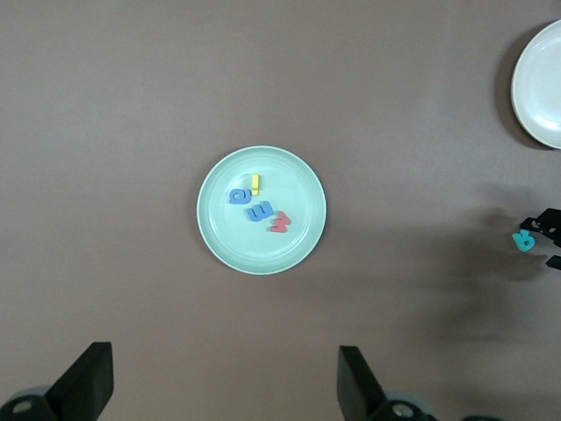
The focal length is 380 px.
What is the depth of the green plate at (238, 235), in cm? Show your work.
True size ≈ 20.2 cm
Opposite edges: (261, 145), (261, 275)
Size in pixels = 275 − 145 = 130 px
Distance from the camera = focal length × true size ÷ size in pixels = 380 × 20.2 ÷ 130 = 59.0 cm
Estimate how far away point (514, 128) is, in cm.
61.4
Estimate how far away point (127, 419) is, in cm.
65.6
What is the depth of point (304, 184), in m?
0.600
